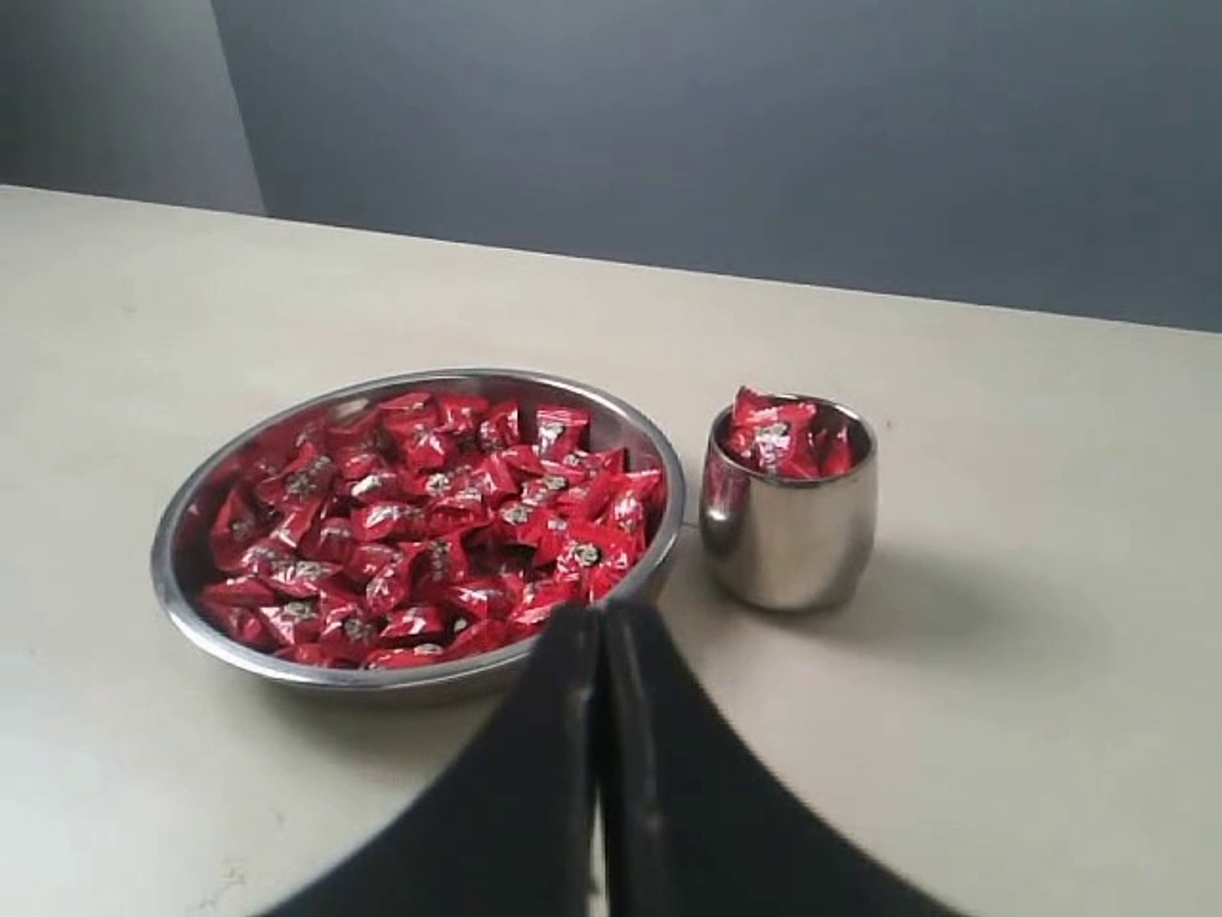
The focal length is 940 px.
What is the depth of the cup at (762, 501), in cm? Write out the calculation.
True size: about 7.0 cm
Opposite edges: (702, 496), (875, 511)
Size in the image = sqrt((875 - 702)^2 + (511 - 496)^2) = 174 px
Depth = focal length * true size / size in the image = 940 * 7.0 / 174 = 37.8 cm
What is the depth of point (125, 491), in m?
0.505
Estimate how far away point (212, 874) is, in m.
0.313
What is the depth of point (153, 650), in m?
0.403
